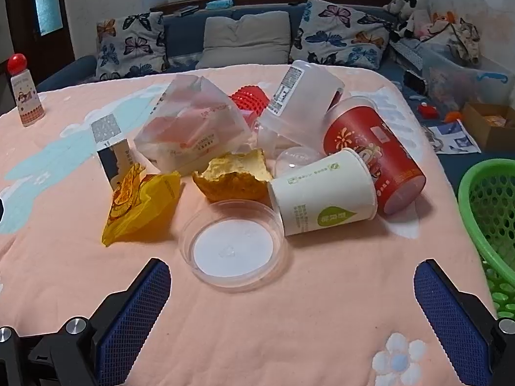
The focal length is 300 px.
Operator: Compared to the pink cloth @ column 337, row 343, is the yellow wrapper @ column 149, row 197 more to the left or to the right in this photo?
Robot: Left
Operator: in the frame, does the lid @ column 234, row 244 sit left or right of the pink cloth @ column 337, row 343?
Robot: Left
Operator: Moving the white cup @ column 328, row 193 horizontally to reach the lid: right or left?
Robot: Left
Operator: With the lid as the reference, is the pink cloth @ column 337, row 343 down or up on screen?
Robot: Down
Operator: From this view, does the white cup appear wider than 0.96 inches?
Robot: Yes
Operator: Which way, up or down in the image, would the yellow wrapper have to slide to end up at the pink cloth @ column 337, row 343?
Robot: Down
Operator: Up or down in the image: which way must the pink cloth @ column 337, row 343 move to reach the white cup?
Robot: Up
